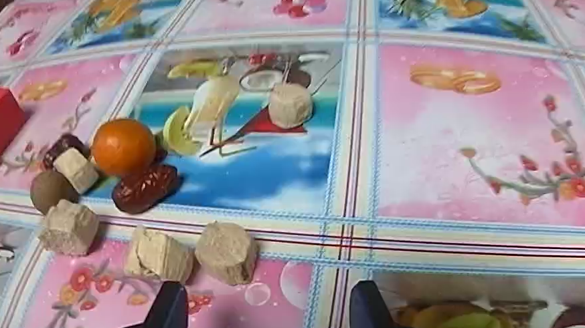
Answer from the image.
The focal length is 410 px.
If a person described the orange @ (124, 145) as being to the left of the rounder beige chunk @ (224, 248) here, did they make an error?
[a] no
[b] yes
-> [a]
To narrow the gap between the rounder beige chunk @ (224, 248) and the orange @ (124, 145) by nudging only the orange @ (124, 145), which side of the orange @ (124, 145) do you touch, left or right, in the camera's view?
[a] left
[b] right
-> [a]
